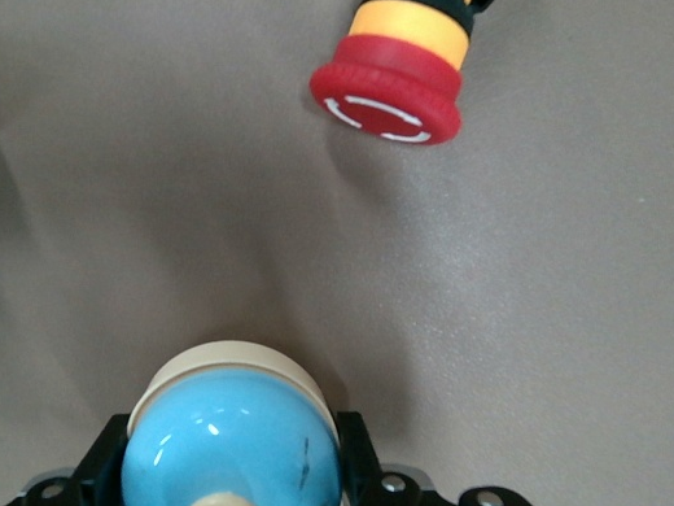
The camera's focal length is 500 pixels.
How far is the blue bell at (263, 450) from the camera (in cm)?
13.0
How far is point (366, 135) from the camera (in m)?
0.144
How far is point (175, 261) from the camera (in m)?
0.152
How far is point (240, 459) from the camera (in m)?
0.119
